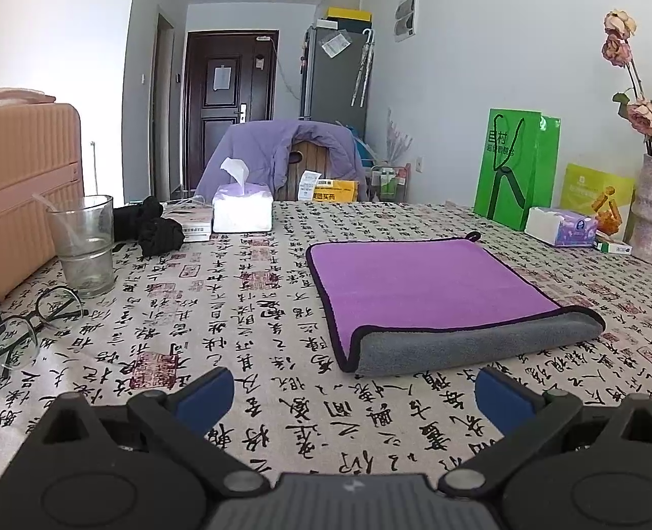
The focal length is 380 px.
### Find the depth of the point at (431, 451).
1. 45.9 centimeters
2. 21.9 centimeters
2. 21.9 centimeters

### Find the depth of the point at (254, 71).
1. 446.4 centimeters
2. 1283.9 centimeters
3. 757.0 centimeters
1. 446.4 centimeters

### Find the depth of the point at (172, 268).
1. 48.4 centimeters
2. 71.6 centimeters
1. 48.4 centimeters

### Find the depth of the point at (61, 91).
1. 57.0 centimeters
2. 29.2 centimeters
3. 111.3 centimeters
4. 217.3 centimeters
4. 217.3 centimeters

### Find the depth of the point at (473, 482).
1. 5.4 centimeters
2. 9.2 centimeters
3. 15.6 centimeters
1. 5.4 centimeters

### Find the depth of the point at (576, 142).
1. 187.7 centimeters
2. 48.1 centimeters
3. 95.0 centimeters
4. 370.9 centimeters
3. 95.0 centimeters

